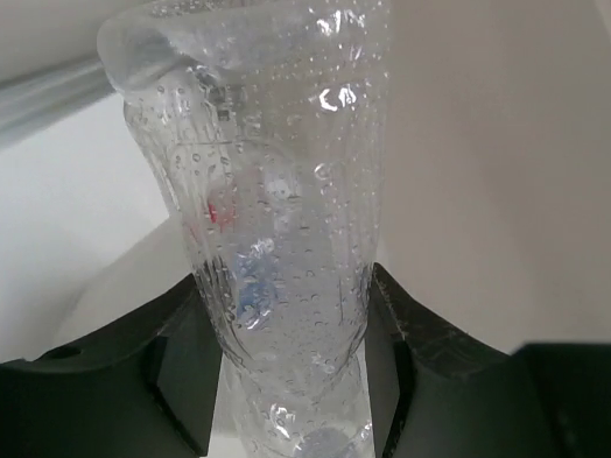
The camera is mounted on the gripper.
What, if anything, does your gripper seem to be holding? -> A clear plastic object, likely a bottle
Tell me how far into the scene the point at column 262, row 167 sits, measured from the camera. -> 128 mm
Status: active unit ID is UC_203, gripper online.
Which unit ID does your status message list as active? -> UC_203
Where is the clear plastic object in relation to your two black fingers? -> It is between the two black fingers.
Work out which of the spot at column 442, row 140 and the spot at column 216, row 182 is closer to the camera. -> the spot at column 216, row 182
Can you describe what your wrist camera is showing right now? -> A clear, shiny plastic object that looks like a bottle, dotted with droplets or bubbles, fills the middle of the view between two black fingers. Blurry red and blue patches show through it. Behind it are plain, pale grey and white surfaces.
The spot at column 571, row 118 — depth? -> 565 mm
